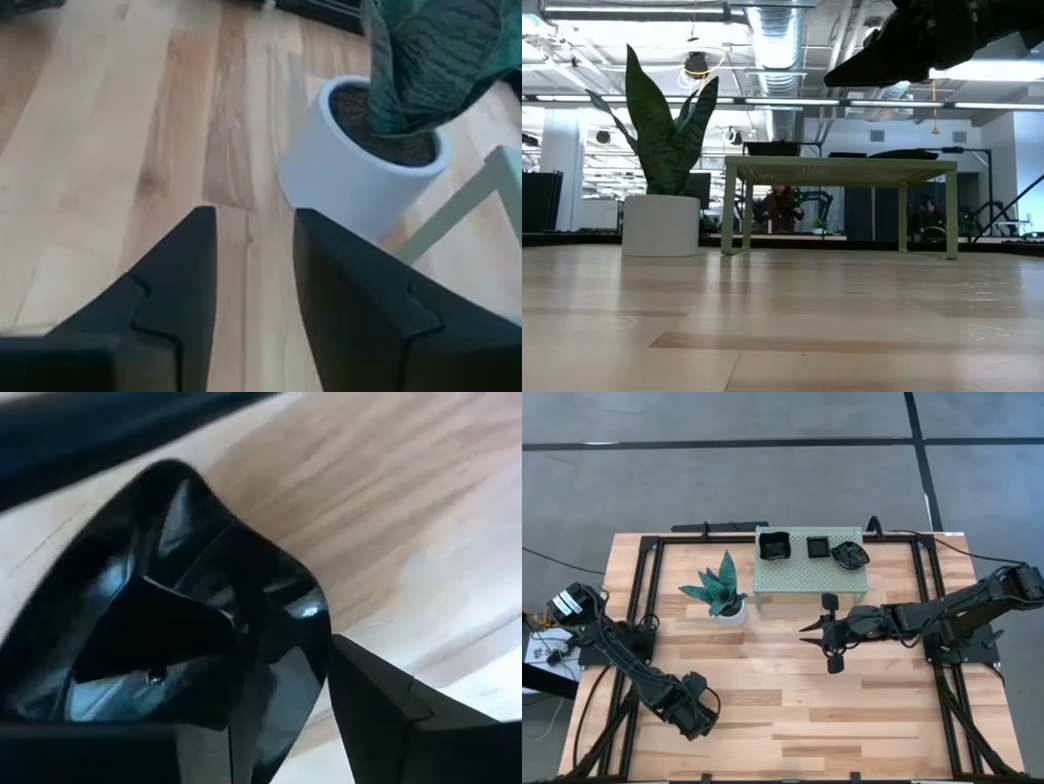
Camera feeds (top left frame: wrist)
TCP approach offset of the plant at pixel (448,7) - 5.8 inches
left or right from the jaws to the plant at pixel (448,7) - right
